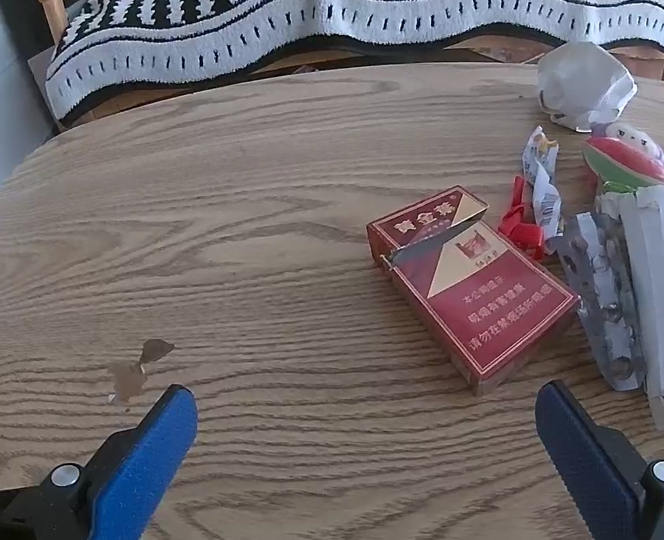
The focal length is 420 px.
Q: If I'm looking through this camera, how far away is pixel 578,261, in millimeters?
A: Close to 170 mm.
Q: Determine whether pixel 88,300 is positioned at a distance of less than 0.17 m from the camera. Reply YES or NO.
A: NO.
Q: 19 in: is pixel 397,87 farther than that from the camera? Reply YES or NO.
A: NO.
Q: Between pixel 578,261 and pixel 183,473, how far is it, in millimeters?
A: Around 201 mm, point to point.
